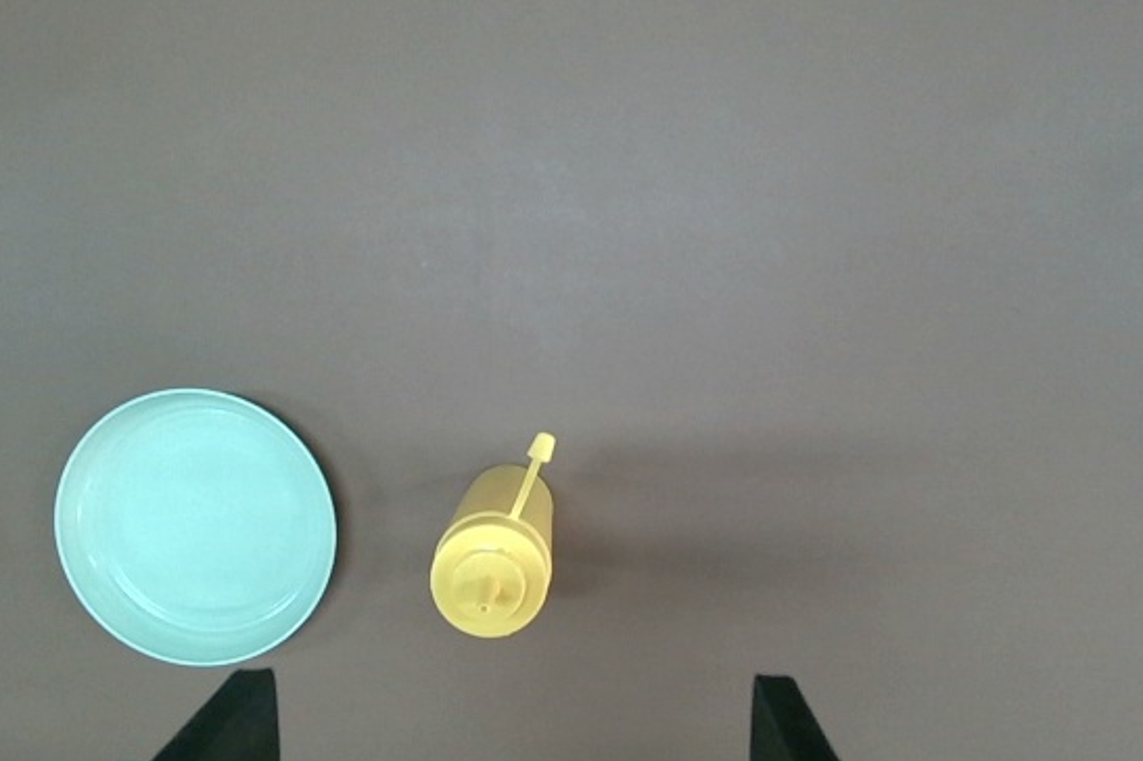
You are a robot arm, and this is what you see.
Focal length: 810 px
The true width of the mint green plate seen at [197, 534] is 19.7 cm.
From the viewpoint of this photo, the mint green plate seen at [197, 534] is 57.9 cm away.
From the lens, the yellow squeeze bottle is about 41.1 cm away.
